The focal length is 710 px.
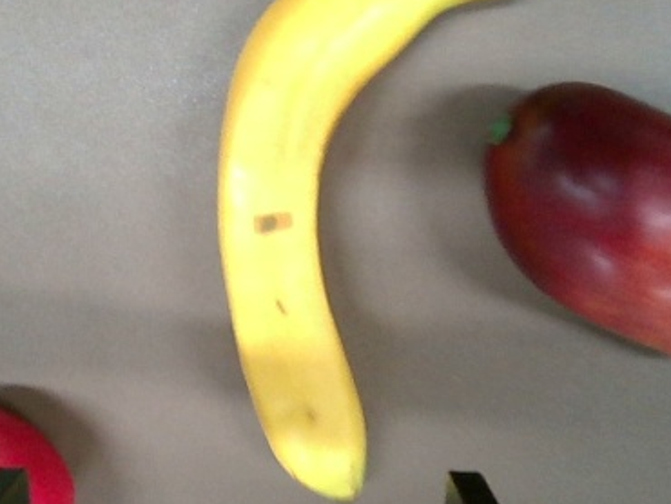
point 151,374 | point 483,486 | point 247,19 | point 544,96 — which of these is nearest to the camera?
point 483,486

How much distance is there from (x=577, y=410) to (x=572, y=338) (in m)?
0.028

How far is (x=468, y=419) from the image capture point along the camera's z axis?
0.874 feet

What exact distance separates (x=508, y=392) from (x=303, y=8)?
0.154m

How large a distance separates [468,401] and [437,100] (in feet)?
0.362

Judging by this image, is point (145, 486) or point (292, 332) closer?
point (292, 332)

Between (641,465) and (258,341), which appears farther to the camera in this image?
(641,465)

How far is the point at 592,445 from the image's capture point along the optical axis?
0.268 m

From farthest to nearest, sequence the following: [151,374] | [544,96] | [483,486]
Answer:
[151,374], [544,96], [483,486]

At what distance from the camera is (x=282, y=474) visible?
0.272 metres

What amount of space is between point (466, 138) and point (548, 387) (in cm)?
9.6

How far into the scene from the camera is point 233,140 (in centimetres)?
21.2

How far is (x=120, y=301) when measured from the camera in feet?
0.849

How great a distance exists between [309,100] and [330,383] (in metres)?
0.091

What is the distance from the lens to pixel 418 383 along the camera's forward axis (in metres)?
0.264

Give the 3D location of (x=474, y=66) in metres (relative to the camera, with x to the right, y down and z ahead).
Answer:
(0.046, -0.063, 0.240)

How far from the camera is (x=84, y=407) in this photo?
267mm

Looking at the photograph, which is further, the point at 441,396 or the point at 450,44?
the point at 441,396

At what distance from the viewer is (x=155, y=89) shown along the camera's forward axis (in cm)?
24.3

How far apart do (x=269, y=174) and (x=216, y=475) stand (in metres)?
0.129

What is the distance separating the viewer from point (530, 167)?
0.203m

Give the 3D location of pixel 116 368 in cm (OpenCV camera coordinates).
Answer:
(-8.4, 4.5, 26.4)

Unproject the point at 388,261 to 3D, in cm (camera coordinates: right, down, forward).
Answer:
(1.9, 0.4, 25.5)
